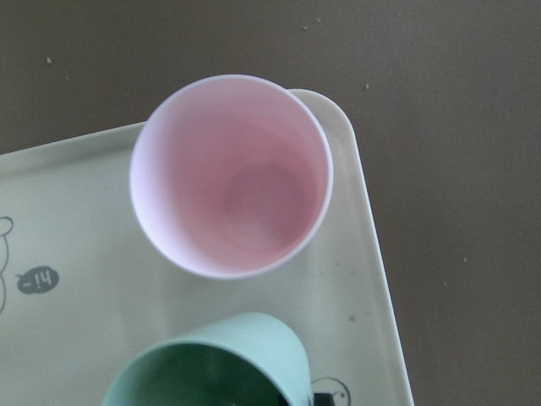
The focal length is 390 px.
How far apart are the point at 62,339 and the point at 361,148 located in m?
0.209

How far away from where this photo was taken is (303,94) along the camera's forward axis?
22.2cm

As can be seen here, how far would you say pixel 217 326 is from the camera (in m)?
0.203

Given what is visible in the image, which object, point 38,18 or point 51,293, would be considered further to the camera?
point 38,18

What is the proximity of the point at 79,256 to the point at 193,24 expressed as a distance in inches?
6.35

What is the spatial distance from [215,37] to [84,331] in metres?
0.196

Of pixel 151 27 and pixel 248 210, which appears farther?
pixel 151 27

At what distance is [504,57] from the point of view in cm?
21.9

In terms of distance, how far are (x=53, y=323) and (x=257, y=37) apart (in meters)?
0.213

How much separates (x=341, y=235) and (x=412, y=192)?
4.6 cm

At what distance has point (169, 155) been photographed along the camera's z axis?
6.68 inches

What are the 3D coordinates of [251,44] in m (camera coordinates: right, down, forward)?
(-0.012, -0.097, 0.242)

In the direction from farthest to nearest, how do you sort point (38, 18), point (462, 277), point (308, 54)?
point (38, 18), point (308, 54), point (462, 277)

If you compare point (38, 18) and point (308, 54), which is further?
point (38, 18)

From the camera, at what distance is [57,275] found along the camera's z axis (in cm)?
23.8

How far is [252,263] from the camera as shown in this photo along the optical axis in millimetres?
179

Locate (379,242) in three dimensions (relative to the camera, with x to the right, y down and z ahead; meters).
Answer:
(0.060, 0.022, 0.215)

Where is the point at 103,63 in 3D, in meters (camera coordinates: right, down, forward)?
(-0.110, -0.091, 0.256)

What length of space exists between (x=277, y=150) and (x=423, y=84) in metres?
0.093

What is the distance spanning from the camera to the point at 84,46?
0.851ft

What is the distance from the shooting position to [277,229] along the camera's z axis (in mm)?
218

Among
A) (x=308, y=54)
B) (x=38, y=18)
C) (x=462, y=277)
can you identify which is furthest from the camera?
(x=38, y=18)

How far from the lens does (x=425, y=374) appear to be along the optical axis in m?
0.202
